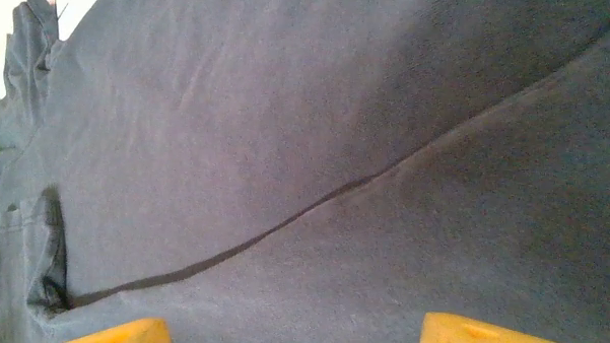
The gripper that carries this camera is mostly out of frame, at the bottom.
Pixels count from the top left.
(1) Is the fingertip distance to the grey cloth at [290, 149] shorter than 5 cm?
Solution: Nope.
